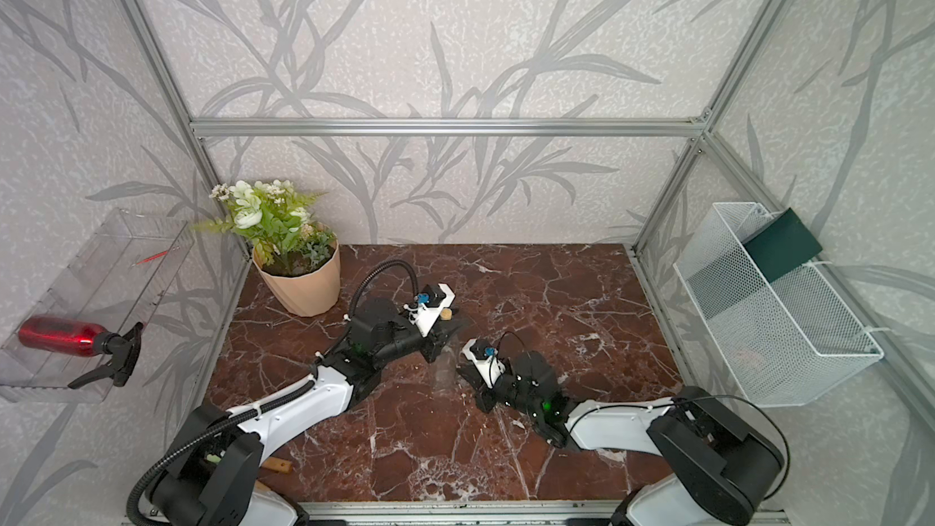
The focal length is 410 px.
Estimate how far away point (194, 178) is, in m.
1.019
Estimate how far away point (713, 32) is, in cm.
83.2
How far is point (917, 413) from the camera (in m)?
0.545
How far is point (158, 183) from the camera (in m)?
0.885
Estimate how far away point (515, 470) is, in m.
0.834
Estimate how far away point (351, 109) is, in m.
0.948
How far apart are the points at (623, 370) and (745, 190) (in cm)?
45.8
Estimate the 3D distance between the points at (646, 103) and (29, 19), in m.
1.132
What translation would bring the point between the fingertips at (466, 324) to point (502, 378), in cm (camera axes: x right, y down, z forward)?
6.8, 10.1, 0.3
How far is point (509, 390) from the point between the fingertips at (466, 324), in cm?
14.3
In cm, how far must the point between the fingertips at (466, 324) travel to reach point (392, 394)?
28.2
